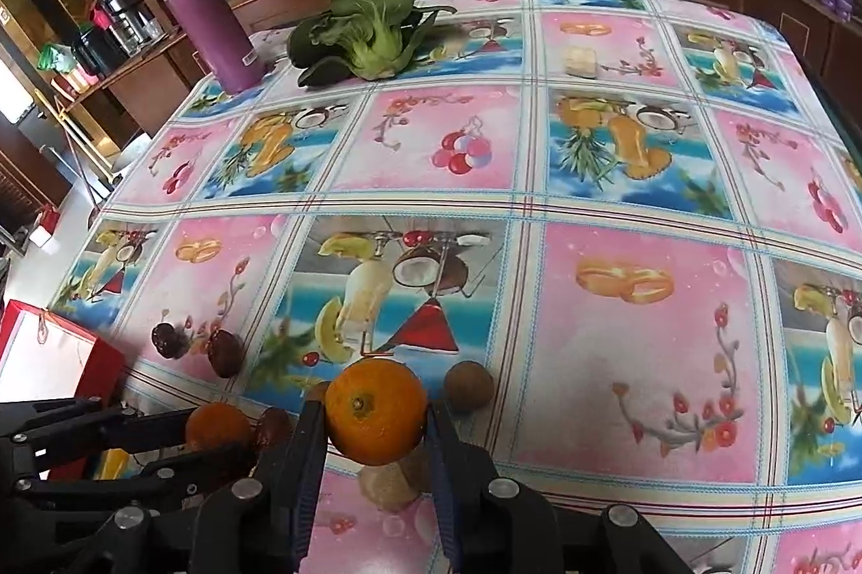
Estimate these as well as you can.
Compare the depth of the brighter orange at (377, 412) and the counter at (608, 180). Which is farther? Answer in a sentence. The more distant is the counter.
